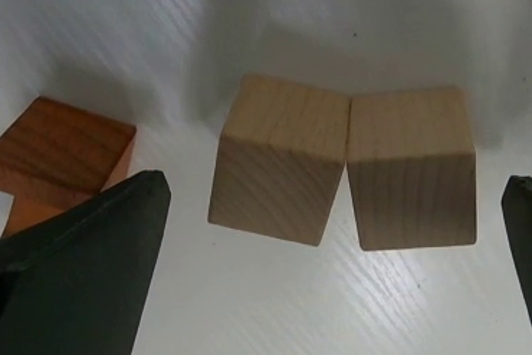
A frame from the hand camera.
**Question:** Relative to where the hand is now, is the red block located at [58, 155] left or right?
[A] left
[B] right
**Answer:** [A] left

